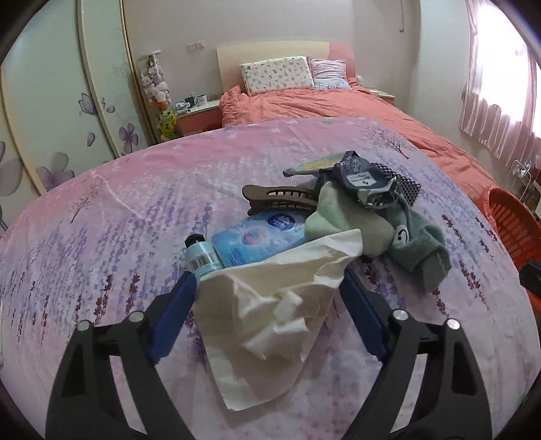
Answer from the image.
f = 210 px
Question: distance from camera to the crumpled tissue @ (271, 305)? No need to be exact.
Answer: 9 centimetres

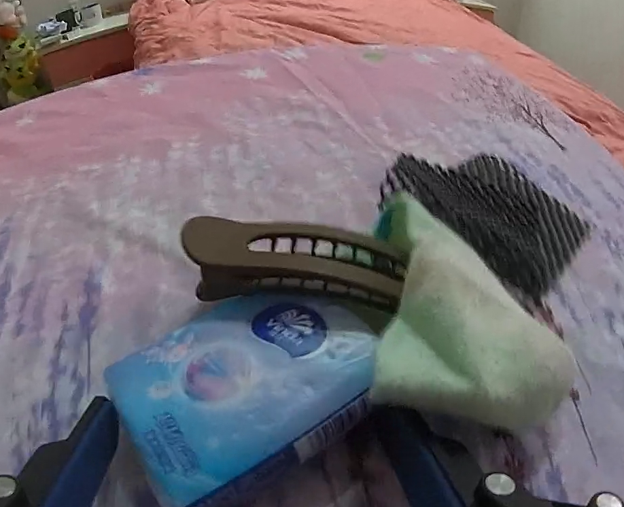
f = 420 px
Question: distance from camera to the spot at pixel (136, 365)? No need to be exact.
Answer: 10 centimetres

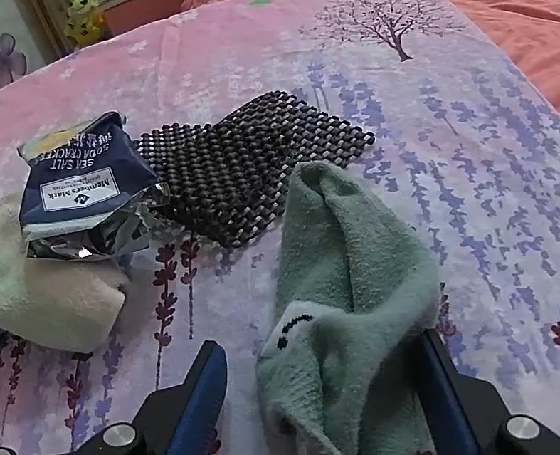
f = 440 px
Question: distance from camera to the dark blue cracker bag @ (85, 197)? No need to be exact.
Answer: 14 centimetres

